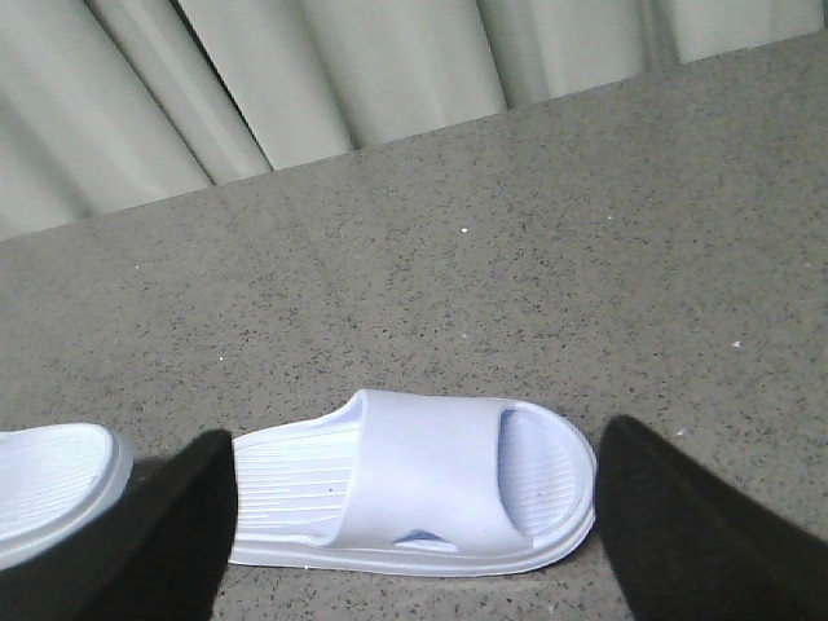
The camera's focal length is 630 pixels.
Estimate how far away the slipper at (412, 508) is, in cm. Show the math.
Real size: about 9.4 cm
Opposite edges: (408, 575), (419, 396)
Size in pixels = sqrt((419 - 408)^2 + (575 - 396)^2) = 179 px
Distance = focal length * real size / size in pixels = 630 * 9.4 / 179 = 33.1 cm
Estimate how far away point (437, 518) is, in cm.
31.5
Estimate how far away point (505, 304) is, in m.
0.46
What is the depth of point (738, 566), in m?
0.07
